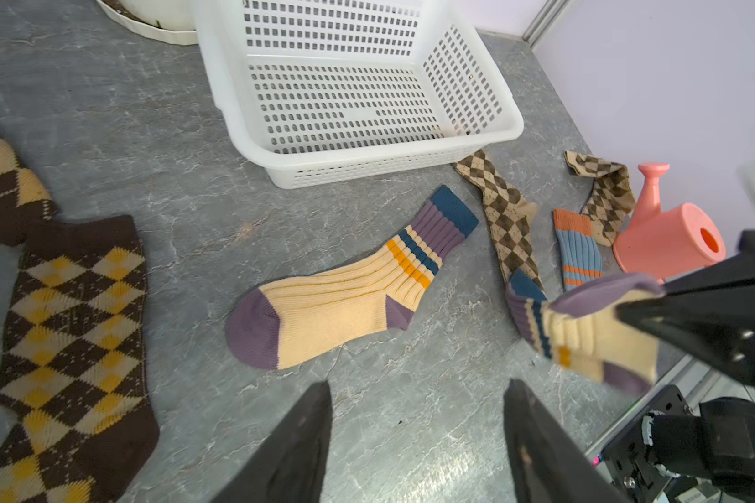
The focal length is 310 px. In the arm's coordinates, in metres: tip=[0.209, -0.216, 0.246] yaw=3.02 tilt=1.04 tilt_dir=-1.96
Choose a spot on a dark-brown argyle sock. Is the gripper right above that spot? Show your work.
Dark-brown argyle sock: pixel (77, 447)
Going straight down, the gripper lands at: (305, 408)
Error right in the picture: about -0.150 m
Error up in the picture: about -0.022 m
Picture right, in the arm's axes = (cos(yaw), sin(yaw)) = (cos(3.02), sin(3.02)) = (-0.993, 0.121)
Picture up, in the arm's axes = (-sin(yaw), cos(yaw)) = (-0.121, -0.993)
Move = error right * picture right + error up * picture up = -0.150 * (-0.993, 0.121) + (-0.022) * (-0.121, -0.993) = (0.152, 0.004) m
Target = tip + move = (0.209, -0.216) + (0.152, 0.004) = (0.361, -0.212) m
Length of the move = sqrt(0.152^2 + 0.004^2) = 0.152 m
Lined up (within 0.02 m)? 0.152 >= 0.02, so no
